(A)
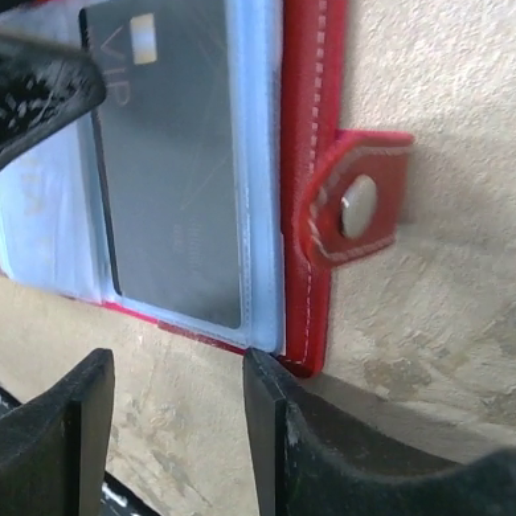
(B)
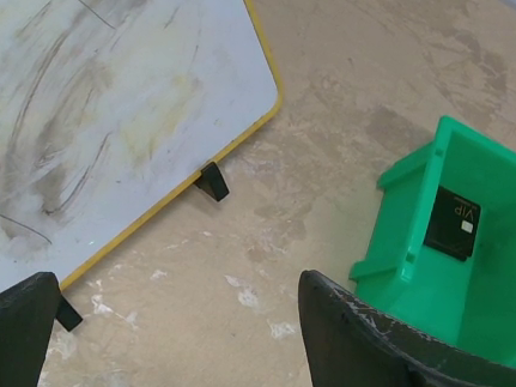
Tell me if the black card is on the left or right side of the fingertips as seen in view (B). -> Right.
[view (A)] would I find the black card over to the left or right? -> Left.
